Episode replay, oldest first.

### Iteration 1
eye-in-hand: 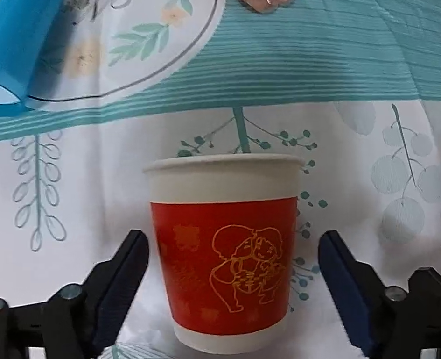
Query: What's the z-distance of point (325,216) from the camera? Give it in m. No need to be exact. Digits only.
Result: 0.17
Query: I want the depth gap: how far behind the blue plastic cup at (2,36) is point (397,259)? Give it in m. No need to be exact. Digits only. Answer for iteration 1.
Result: 0.06

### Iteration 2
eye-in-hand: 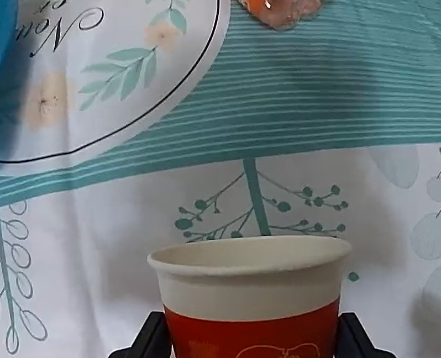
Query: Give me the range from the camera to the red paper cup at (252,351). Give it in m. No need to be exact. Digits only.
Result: 0.08
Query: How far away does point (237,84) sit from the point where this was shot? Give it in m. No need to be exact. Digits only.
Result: 0.17
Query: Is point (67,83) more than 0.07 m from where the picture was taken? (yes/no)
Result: Yes
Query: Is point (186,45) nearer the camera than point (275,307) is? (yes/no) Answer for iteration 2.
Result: No
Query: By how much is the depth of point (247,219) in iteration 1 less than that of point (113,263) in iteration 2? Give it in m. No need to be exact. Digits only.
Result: 0.05
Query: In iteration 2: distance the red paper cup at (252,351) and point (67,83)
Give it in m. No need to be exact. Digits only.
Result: 0.15
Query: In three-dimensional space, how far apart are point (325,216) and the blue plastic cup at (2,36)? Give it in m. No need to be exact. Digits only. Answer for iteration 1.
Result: 0.21
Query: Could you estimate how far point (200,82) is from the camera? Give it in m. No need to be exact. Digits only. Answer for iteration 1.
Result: 0.17
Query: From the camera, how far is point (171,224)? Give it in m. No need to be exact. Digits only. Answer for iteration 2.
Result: 0.15
